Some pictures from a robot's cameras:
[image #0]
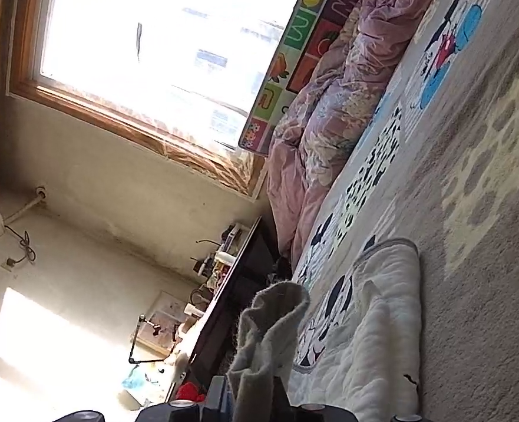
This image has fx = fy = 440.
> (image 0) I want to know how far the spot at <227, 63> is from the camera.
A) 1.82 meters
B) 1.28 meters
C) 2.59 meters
A
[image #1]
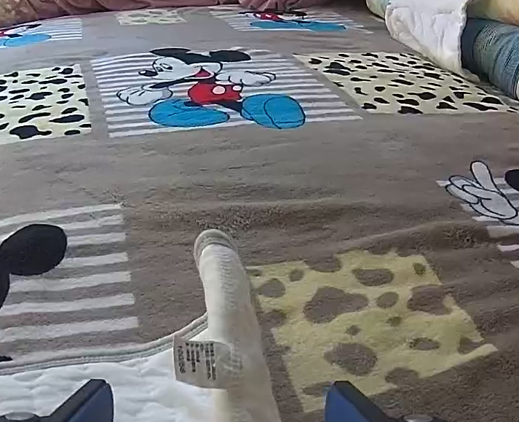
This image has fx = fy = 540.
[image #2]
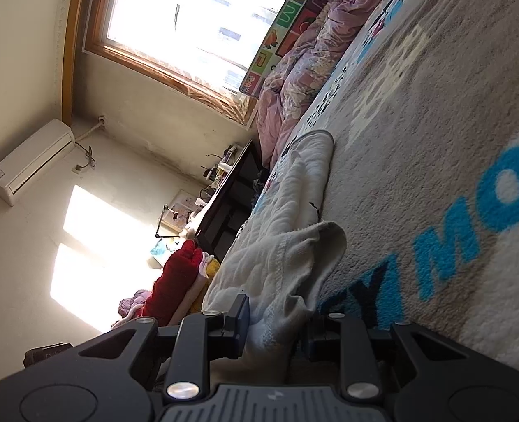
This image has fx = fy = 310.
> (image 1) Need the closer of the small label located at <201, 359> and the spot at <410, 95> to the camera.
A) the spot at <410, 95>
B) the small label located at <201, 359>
B
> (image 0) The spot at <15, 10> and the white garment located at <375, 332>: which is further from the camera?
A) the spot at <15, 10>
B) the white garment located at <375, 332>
A
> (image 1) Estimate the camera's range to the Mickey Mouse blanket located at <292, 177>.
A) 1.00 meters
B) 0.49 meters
B
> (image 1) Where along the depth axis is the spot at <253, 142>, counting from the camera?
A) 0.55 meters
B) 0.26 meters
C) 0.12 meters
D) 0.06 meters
A
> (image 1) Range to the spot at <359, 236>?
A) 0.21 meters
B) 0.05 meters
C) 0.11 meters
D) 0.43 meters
D
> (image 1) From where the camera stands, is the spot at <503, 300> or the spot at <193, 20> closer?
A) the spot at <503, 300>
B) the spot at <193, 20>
A
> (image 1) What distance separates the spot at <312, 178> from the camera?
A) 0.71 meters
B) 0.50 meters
B
